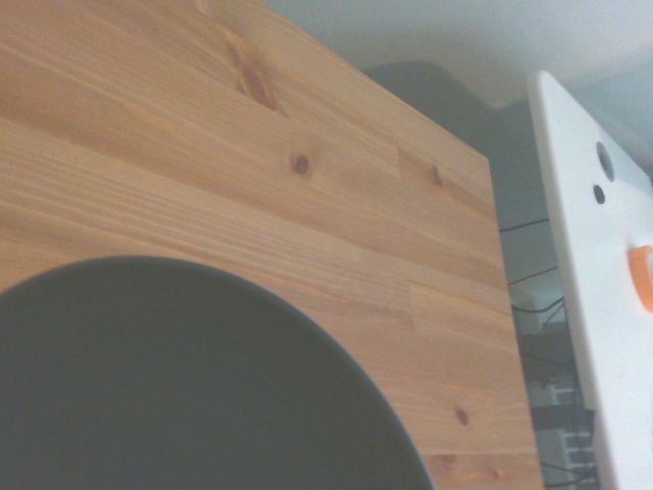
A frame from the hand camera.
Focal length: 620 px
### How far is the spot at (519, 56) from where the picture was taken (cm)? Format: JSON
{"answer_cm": 94.3}

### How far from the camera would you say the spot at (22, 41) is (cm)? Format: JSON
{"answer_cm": 30.6}

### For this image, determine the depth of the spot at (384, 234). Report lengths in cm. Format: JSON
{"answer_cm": 50.2}

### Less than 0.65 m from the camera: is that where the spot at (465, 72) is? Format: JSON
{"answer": false}

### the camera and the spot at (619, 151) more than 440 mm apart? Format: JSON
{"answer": true}

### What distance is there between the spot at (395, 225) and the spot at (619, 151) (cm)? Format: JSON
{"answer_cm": 73.0}

